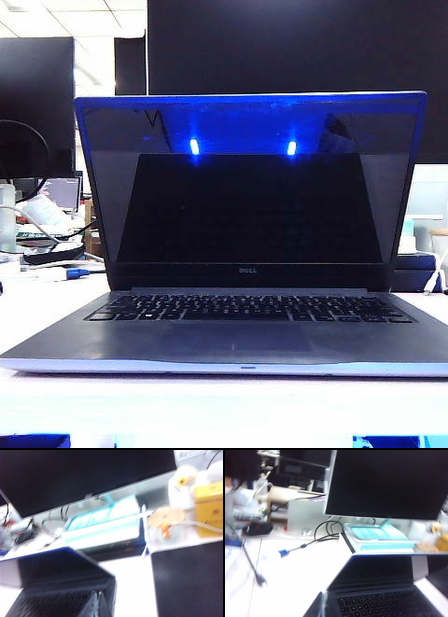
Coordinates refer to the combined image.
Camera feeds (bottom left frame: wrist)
What is the distance between the camera and the yellow box located at column 208, row 509? Give it in cm.
39 centimeters

What is the current distance between the fingertips and the lid located at column 59, row 568? Give it in cm.
26 centimeters

Does the yellow box located at column 208, row 509 lie left or right of the jaws?
right

